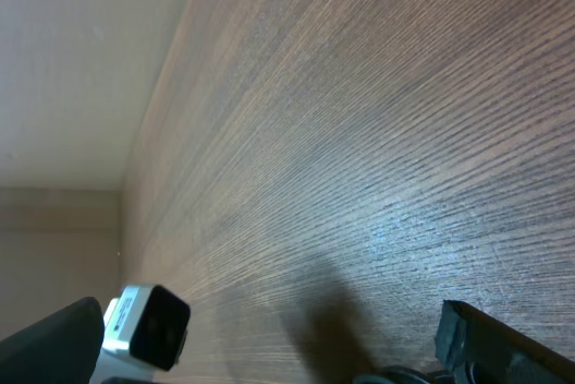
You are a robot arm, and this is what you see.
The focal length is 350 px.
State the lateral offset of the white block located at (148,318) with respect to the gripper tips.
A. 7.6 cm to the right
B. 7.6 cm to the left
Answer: B.
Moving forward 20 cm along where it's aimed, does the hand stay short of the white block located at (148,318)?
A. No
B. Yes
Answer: A.
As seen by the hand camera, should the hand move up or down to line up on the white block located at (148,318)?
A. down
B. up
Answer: A.
